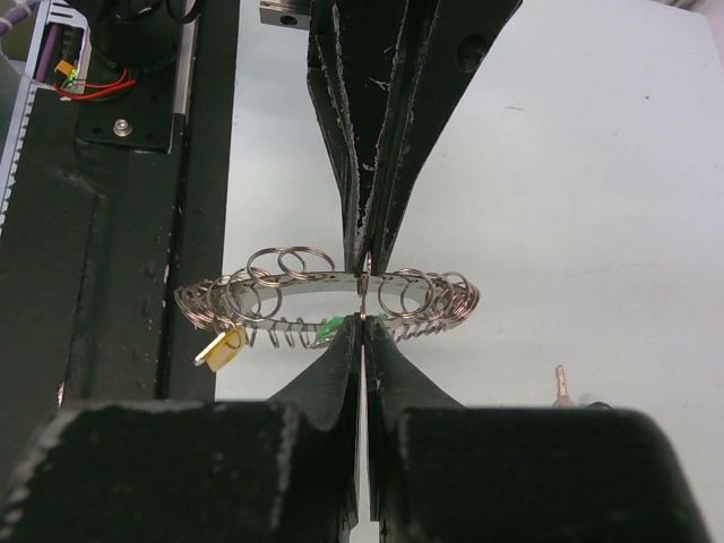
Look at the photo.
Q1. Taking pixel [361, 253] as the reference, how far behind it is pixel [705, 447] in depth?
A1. 11.5 inches

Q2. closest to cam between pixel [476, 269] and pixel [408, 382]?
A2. pixel [408, 382]

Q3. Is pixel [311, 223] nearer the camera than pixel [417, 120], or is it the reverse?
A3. pixel [417, 120]

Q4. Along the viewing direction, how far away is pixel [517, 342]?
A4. 16.7 inches

